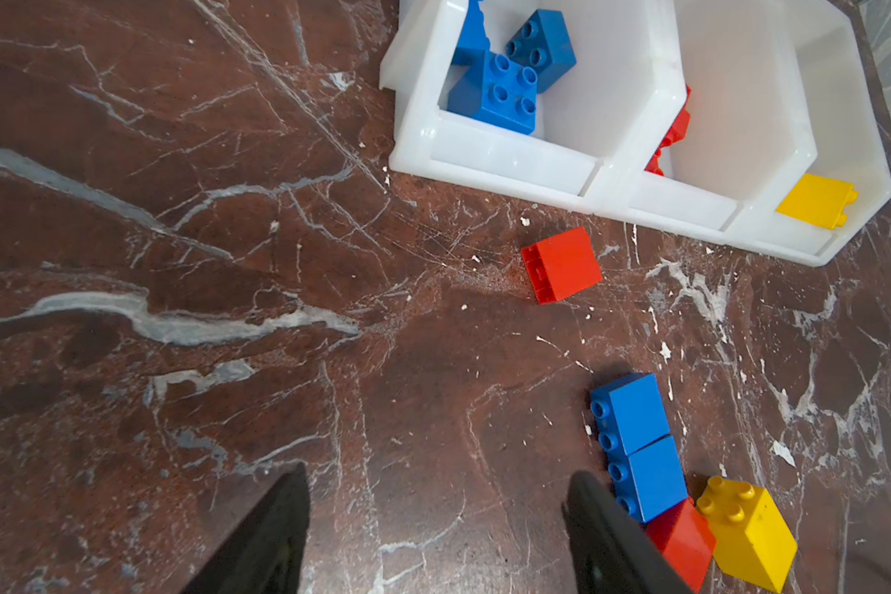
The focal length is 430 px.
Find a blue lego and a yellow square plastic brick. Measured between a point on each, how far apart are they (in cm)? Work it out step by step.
Blue lego: at (539, 48), depth ≈ 24.4 cm
Yellow square plastic brick: at (757, 547), depth ≈ 23.5 cm
Gap across the image ≈ 28.2 cm
Depth gap = 24.4 − 23.5 = 0.9 cm
Straight-line distance = √(gap across the image² + depth gap²) = √(28.2² + 0.9²) = 28.2 cm
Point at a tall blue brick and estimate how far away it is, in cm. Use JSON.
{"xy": [629, 411], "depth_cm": 23.6}
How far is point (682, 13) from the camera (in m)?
0.331
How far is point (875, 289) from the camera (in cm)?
44.2
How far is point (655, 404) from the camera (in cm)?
24.6
